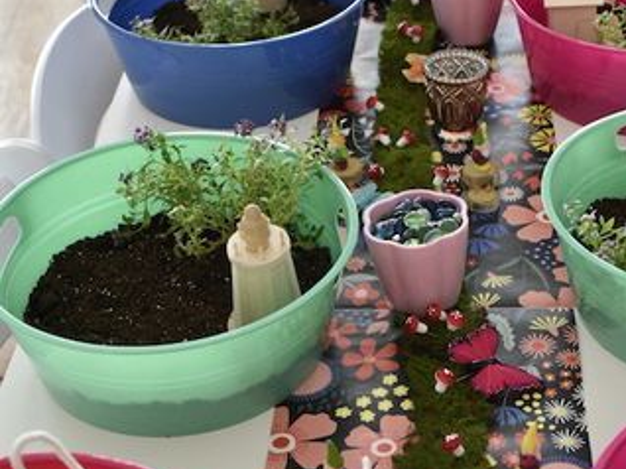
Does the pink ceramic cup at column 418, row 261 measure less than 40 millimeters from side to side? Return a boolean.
false
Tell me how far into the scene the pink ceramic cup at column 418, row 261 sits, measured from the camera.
~170.3 centimeters
